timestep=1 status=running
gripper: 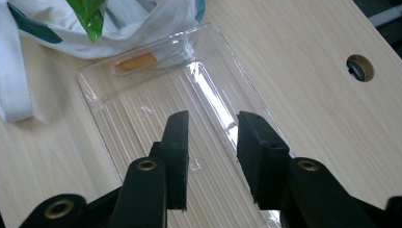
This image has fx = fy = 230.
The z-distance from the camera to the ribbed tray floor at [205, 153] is 28.2 centimetres.
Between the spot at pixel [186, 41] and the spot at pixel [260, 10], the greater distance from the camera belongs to the spot at pixel [260, 10].
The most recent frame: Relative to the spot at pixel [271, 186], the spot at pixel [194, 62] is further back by 23.7 centimetres.
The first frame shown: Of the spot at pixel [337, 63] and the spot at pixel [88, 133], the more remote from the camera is the spot at pixel [337, 63].
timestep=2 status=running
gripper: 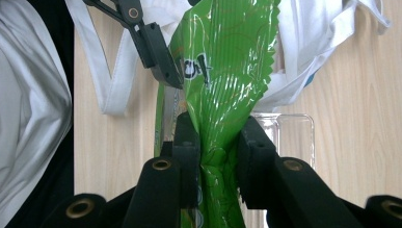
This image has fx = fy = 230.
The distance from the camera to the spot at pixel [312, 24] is 25.0 centimetres.
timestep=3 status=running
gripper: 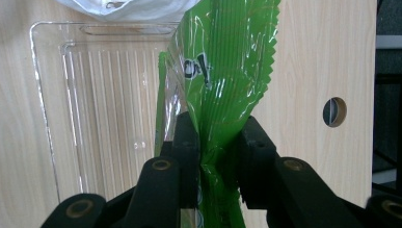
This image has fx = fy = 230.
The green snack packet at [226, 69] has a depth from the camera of 7.6 centimetres.
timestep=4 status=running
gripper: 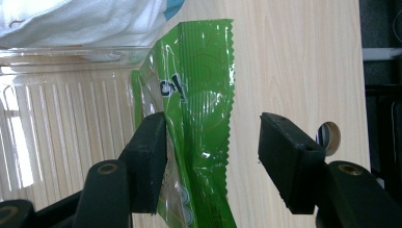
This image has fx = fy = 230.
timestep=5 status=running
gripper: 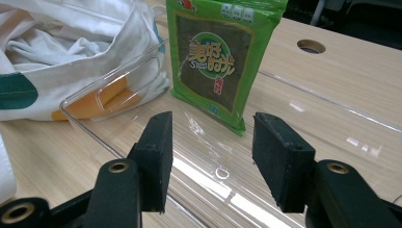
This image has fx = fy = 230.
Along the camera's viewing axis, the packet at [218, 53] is 21.8 centimetres out.
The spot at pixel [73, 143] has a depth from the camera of 25.2 centimetres.
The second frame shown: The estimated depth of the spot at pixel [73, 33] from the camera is 37.1 centimetres.
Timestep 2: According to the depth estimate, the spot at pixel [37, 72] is 33.9 centimetres from the camera.
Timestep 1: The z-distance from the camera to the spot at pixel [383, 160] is 32.5 centimetres.
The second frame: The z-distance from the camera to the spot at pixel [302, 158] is 32.2 centimetres.
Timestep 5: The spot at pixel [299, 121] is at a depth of 28.7 centimetres.
